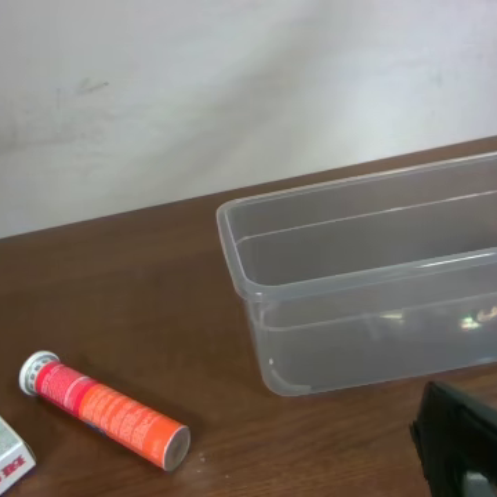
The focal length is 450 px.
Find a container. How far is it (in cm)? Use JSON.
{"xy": [401, 285], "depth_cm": 25.4}
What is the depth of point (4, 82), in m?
0.53
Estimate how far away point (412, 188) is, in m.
0.34
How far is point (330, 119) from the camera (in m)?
0.61
